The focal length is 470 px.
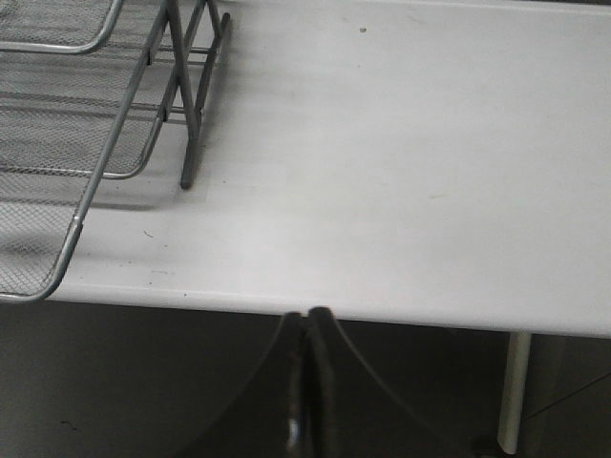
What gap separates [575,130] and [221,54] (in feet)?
1.35

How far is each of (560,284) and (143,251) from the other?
36.4cm

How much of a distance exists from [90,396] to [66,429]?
2.92 inches

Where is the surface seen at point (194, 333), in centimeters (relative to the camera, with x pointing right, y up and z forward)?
(-23.9, -25.6, 104.3)

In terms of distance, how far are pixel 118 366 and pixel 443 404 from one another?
0.69m

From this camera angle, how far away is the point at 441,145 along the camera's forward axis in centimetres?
49.8

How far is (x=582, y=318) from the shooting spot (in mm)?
392

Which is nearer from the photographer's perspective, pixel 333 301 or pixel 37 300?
pixel 37 300

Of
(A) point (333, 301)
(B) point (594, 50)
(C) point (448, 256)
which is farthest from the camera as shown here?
(B) point (594, 50)

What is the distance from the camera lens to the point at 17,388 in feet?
3.32

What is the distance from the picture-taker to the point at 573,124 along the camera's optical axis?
51.9 centimetres

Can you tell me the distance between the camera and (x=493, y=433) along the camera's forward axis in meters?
0.94

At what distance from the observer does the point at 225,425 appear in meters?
0.07

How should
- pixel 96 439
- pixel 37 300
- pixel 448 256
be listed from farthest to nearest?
pixel 96 439, pixel 448 256, pixel 37 300

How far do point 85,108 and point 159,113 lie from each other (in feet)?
0.47

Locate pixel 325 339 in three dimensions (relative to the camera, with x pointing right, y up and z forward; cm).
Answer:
(0.5, -2.4, 9.5)

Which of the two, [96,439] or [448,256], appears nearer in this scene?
[448,256]

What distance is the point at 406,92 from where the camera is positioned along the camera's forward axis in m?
0.55

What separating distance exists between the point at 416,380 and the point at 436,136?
25.62 inches

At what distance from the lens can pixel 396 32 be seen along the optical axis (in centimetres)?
60.7

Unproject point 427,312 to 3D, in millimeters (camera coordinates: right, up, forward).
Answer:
(104, -78, 391)

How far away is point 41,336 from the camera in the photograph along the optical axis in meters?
1.06

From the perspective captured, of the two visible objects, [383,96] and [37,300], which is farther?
[383,96]
